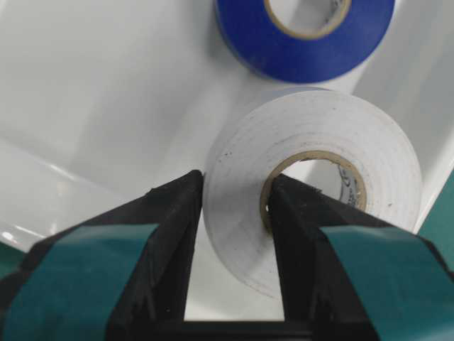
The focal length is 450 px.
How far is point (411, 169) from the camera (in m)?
0.136
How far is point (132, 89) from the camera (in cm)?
20.4
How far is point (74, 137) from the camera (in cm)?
20.6
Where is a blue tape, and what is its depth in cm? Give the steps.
Pixel: (248, 35)
Edge pixels: (225, 41), (380, 41)
Size in pixels = 380 − 225 = 155 px
Real size ≈ 6.6 cm
Distance = focal length × real size ÷ size in pixels = 450 × 6.6 ÷ 155 = 19.2 cm
